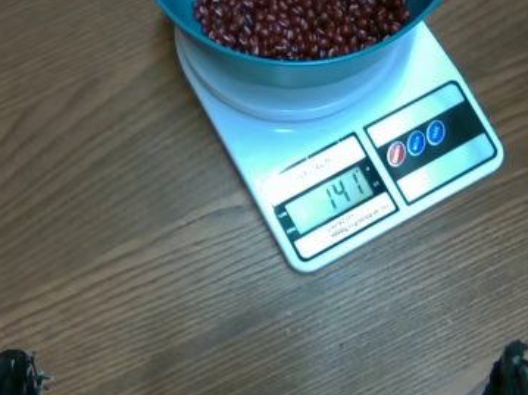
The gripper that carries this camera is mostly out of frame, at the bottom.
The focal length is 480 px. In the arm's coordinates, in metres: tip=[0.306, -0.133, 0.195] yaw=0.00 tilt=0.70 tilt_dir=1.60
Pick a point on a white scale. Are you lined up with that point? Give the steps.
White scale: pixel (387, 165)
Spot straight below the gripper: (275, 343)
Error right in the image ≈ 0.068 m
Error up in the image ≈ 0.108 m
Image right, in the arm's axes = (cos(yaw), sin(yaw)) = (cos(0.00), sin(0.00)) = (1.000, 0.000)
Image up, in the arm's axes = (-sin(yaw), cos(yaw)) = (0.000, 1.000)
Move = error right × image right + error up × image up = 0.068 × (1.000, 0.000) + 0.108 × (0.000, 1.000) = (0.068, 0.108) m
Goal = tip + move = (0.306, -0.133) + (0.068, 0.108) = (0.374, -0.025) m
Length of the move = √(0.068² + 0.108²) = 0.128 m
Lined up (within 0.02 m)? 0.128 ≥ 0.02, so no
